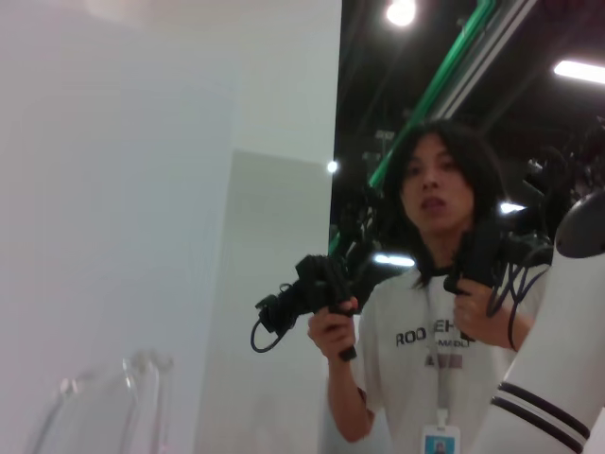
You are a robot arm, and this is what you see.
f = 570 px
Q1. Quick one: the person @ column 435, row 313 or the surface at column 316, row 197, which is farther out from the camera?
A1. the surface at column 316, row 197

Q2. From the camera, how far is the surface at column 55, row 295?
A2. 76.3cm

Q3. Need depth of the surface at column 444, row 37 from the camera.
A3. 463.3cm

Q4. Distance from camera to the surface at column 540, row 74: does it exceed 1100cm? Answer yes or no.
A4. no

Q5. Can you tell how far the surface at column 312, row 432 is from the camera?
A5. 178.4cm

